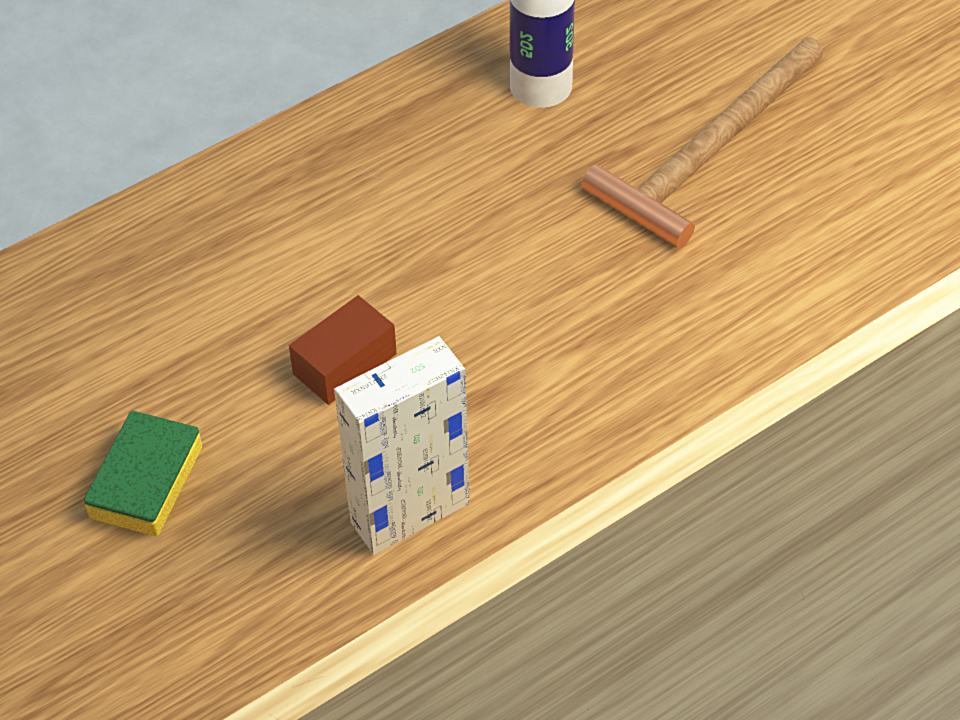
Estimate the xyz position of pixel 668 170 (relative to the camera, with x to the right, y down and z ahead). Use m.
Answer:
(0.172, -0.173, 1.805)

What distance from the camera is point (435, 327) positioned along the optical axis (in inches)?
68.07

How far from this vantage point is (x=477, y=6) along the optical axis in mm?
3288

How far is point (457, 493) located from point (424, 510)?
31 millimetres

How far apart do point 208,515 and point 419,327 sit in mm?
257

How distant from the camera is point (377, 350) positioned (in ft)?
5.525

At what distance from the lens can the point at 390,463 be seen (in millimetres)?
1505

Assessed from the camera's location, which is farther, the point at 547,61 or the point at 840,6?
the point at 840,6

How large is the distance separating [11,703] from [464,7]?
1996 millimetres

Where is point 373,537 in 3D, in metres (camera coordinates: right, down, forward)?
(-0.084, 0.140, 1.566)

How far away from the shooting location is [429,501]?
5.172 ft

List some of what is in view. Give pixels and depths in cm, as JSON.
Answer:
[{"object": "block", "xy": [342, 348], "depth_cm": 166.4}, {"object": "sponge", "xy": [143, 473], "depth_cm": 160.5}]

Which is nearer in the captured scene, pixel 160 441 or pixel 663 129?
pixel 160 441

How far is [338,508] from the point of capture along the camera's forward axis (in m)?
1.615

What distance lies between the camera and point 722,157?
1848mm

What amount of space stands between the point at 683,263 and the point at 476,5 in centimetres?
161.1

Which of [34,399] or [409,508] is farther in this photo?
[34,399]

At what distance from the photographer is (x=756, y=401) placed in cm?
103.1
